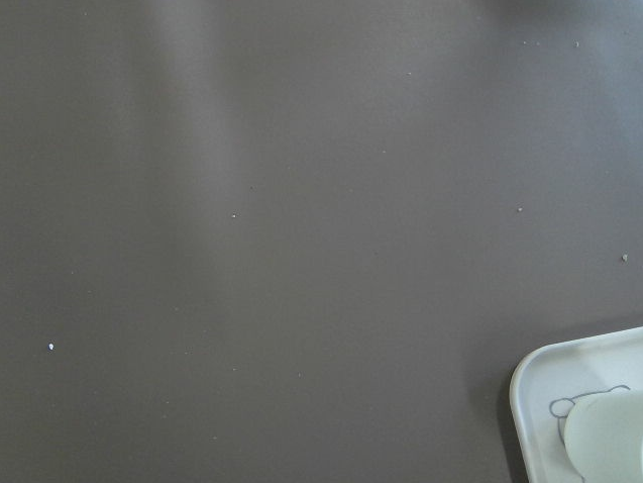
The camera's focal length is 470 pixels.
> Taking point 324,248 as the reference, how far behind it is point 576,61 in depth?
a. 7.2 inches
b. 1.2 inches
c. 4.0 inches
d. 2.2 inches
d
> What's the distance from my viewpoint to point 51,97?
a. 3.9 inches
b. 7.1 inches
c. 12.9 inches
c
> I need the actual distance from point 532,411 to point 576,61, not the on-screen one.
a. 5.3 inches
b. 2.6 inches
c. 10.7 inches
c
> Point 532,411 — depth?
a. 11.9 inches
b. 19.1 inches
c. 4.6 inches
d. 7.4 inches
a
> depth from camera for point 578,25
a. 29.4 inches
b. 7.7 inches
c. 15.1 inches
c
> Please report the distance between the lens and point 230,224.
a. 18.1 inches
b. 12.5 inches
b
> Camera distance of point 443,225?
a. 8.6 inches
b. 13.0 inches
b
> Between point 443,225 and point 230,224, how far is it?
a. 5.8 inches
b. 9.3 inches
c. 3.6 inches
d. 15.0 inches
a
